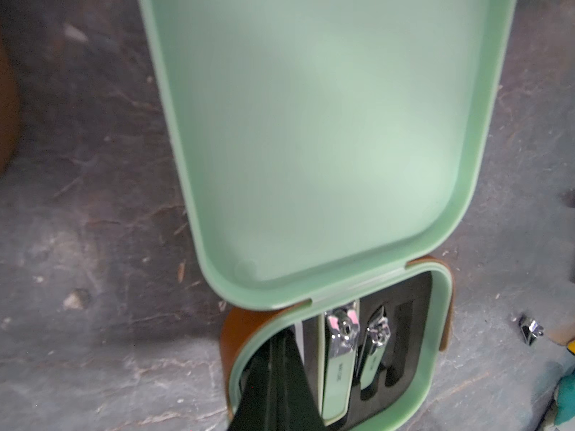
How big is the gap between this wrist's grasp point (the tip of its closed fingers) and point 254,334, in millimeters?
18

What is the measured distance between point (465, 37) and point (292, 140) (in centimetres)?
7.1

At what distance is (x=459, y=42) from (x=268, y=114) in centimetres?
7.2

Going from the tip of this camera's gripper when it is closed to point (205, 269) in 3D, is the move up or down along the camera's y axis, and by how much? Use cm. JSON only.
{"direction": "up", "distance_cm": 3.2}

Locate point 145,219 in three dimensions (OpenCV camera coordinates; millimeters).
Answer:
(-43, 1, 71)

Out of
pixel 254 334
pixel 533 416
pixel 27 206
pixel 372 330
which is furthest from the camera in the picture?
pixel 533 416

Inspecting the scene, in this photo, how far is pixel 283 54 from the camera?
6.2cm

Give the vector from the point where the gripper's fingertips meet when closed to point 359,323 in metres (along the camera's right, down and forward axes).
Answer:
(0.038, -0.002, 0.016)

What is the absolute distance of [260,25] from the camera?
0.06m

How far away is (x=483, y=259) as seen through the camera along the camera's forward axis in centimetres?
15.9

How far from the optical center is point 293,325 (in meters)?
0.09

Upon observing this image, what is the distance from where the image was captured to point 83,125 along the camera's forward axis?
0.189ft

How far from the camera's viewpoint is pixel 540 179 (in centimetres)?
15.3

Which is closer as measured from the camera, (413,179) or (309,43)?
(309,43)

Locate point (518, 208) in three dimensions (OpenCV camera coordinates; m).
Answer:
(0.140, -0.004, 0.155)

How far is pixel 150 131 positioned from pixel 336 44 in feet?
0.18

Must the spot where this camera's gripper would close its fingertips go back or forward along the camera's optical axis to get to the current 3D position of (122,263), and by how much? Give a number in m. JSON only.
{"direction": "back", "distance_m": 0.023}

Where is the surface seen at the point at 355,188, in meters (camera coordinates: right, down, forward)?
(0.023, -0.009, 0.083)

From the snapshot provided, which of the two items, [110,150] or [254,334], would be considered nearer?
[110,150]

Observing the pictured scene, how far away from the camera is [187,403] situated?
10.3cm

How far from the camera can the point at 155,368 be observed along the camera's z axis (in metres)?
0.09

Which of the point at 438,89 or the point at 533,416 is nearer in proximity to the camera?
the point at 438,89

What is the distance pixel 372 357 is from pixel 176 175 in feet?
0.40

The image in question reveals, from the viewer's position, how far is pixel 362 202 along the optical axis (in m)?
0.09

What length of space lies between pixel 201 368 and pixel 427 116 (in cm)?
12.6

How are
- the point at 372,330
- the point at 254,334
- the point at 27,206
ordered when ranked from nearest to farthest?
the point at 27,206
the point at 254,334
the point at 372,330
